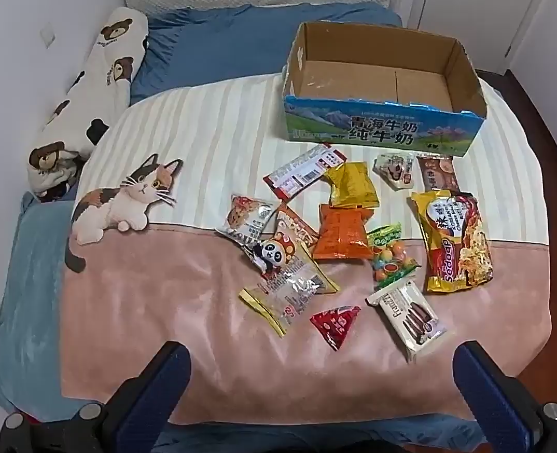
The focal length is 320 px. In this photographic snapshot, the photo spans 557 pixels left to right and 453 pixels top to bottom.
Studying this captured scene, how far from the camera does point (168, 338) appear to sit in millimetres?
449

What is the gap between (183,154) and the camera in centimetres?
57.3

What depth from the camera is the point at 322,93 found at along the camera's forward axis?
612 millimetres

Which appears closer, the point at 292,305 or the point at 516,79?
the point at 292,305

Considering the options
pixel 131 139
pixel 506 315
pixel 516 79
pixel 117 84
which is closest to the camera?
pixel 506 315

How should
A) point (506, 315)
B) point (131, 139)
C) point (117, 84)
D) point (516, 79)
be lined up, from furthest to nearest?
point (516, 79) > point (117, 84) > point (131, 139) > point (506, 315)

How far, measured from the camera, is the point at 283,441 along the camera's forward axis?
23.03 inches

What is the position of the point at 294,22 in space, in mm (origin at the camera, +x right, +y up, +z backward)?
(43, 1034, -1364)

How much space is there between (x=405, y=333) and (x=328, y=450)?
0.417m

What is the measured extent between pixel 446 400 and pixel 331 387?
0.643ft

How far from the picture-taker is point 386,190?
50.9 cm

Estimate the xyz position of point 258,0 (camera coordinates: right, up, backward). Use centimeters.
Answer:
(-15.9, 125.6, -144.0)

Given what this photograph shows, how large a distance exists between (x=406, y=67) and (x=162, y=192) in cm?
58.4

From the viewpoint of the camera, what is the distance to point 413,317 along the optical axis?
1.332 feet

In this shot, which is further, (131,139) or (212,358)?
(131,139)

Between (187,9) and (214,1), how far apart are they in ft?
0.513

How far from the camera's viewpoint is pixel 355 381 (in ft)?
1.346

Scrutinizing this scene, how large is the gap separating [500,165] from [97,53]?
1.653m

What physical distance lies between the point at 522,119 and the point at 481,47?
25.43 inches

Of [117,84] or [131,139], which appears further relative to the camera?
[117,84]

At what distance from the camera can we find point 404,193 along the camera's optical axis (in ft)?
1.647

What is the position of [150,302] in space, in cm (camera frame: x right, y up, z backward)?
(-20.8, -11.8, -47.1)

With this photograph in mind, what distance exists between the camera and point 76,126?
98.2cm
